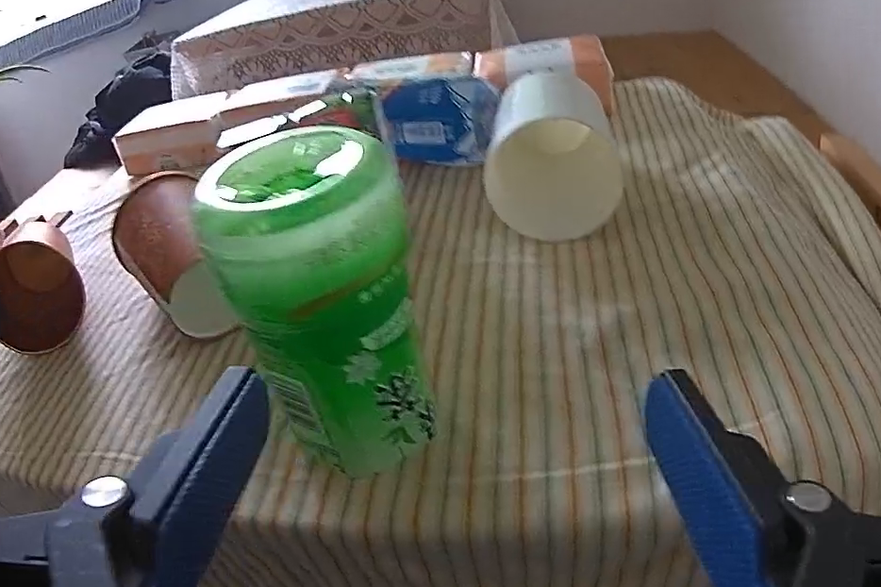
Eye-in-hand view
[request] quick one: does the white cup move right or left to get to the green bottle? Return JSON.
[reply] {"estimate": "left"}
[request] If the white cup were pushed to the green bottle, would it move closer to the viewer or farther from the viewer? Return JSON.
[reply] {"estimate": "closer"}
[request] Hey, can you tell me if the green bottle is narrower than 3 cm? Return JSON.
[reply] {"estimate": false}
